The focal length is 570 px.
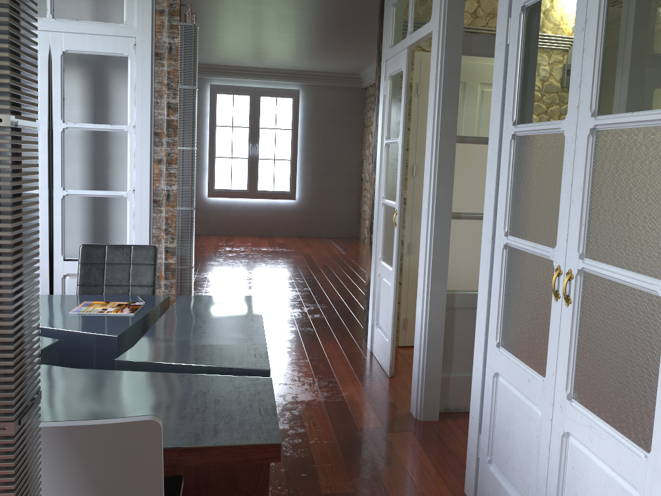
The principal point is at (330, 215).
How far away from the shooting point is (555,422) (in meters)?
1.87

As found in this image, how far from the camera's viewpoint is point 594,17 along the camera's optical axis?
1720 millimetres

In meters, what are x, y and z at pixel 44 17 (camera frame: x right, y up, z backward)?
(-1.80, 1.25, -3.60)

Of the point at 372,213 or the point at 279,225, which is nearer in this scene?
the point at 372,213

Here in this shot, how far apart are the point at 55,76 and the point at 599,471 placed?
11.8 feet

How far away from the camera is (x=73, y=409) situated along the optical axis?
5.74 feet

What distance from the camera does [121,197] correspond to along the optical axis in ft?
12.4

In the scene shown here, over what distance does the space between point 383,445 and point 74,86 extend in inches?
122

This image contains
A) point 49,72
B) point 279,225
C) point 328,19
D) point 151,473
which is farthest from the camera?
point 279,225

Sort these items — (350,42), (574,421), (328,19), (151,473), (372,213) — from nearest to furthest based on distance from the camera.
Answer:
1. (151,473)
2. (574,421)
3. (372,213)
4. (328,19)
5. (350,42)

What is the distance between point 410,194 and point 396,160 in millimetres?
565

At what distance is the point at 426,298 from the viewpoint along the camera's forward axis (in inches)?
125

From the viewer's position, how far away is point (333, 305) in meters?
5.71

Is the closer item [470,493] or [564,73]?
[564,73]

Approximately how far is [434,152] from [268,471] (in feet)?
5.98

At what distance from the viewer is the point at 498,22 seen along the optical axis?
91.9 inches

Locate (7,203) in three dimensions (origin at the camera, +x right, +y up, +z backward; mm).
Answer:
(-435, 17, -769)

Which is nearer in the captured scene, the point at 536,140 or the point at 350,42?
the point at 536,140

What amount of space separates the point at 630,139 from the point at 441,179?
156 cm

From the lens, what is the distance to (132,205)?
12.4ft

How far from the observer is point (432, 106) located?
3114 millimetres

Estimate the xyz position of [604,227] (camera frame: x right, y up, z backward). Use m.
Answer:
(0.80, -0.03, -1.67)

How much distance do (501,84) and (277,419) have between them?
153 cm
